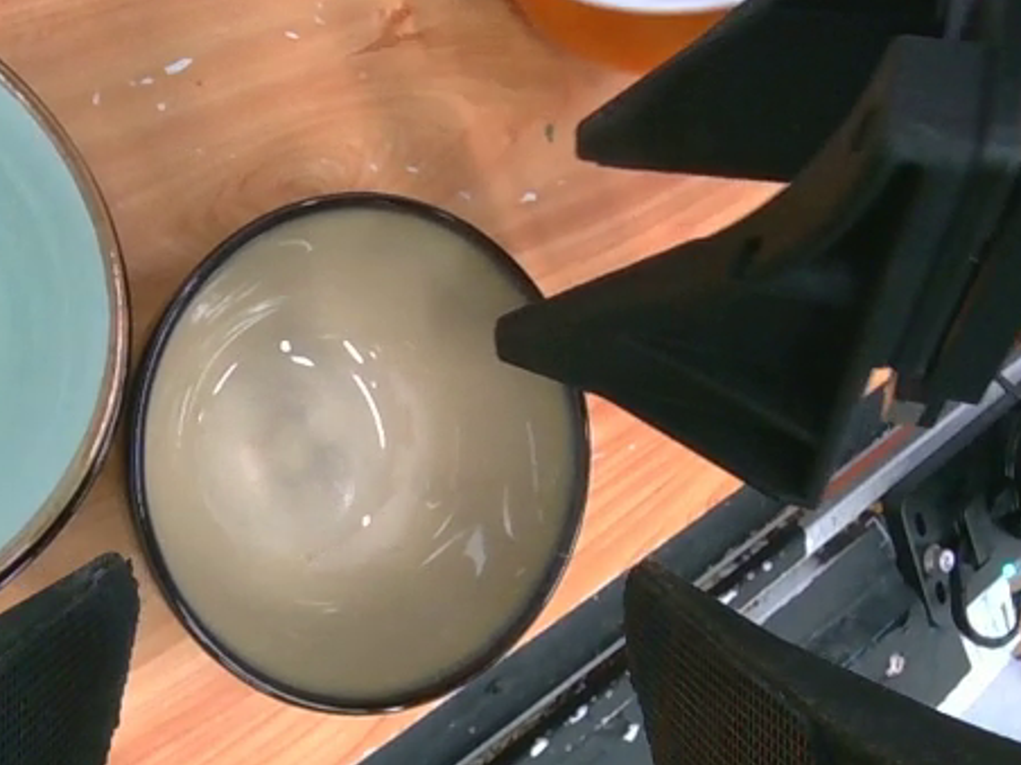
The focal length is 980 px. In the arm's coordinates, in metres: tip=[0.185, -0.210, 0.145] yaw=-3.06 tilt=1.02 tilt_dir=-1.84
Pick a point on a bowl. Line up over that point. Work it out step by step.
Bowl: pixel (360, 463)
Where the gripper would land: (188, 543)
Gap right in the picture ≈ 0.060 m
Gap up in the picture ≈ 0.022 m
Picture right, in the arm's axes = (cos(yaw), sin(yaw)) = (cos(-3.06), sin(-3.06)) = (-0.997, -0.082)
Picture up, in the arm's axes = (-sin(yaw), cos(yaw)) = (0.082, -0.997)
Move = gap right * picture right + gap up * picture up = 0.060 * (-0.997, -0.082) + 0.022 * (0.082, -0.997) = (-0.058, -0.027) m
Goal = tip + move = (0.185, -0.210) + (-0.058, -0.027) = (0.127, -0.237) m
Distance to move = sqrt((-0.058)^2 + (-0.027)^2) = 0.064 m
Already lined up (within 0.02 m)? 0.064 >= 0.02, so no
